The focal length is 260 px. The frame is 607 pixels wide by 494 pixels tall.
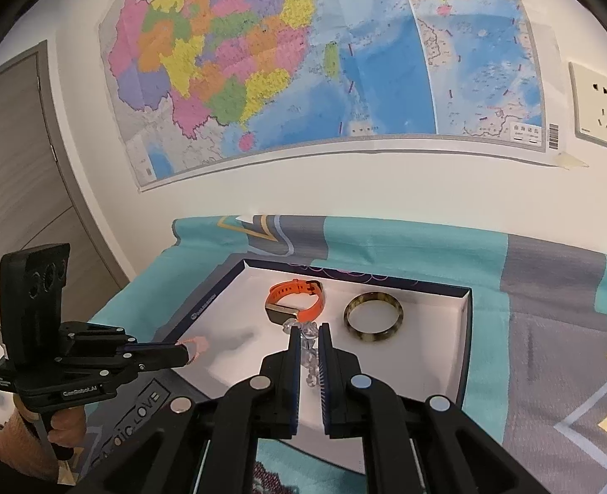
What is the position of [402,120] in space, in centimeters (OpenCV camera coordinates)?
(11.1, -14.6, 24.9)

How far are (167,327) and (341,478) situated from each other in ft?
0.979

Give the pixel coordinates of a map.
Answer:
(307, 65)

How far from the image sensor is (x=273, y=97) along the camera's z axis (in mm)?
308

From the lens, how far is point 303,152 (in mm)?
339

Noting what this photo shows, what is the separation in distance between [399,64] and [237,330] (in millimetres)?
356

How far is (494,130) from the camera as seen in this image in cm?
19.5

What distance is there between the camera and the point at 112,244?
1153 mm

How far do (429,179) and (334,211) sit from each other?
146mm

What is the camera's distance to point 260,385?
0.073 metres

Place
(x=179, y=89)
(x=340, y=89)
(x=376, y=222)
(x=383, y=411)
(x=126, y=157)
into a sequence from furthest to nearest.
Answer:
(x=126, y=157) → (x=179, y=89) → (x=376, y=222) → (x=340, y=89) → (x=383, y=411)

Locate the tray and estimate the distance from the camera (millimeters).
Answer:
(465, 336), 180 millimeters

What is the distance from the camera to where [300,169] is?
0.360 metres

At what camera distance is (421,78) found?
0.685 ft

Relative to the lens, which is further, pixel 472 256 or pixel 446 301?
pixel 472 256

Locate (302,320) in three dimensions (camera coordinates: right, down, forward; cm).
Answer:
(-0.2, 7.5, 25.5)

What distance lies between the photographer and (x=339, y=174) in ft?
1.089

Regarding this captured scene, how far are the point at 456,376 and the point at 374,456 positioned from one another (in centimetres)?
17.2

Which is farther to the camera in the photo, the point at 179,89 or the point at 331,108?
the point at 179,89
